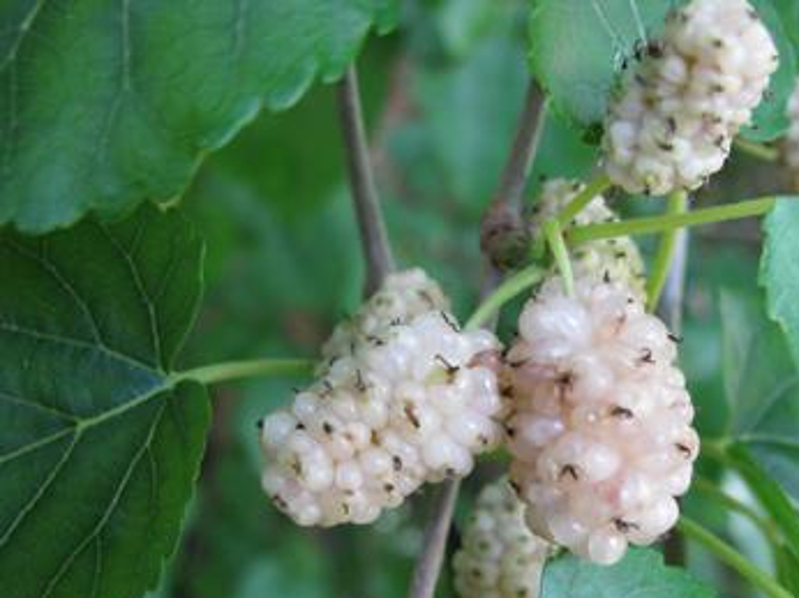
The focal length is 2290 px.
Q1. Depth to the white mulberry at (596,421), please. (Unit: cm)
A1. The depth is 19.2 cm.

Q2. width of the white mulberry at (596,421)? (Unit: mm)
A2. My estimate is 16 mm.

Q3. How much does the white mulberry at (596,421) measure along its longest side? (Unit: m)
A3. It comes to about 0.024 m.

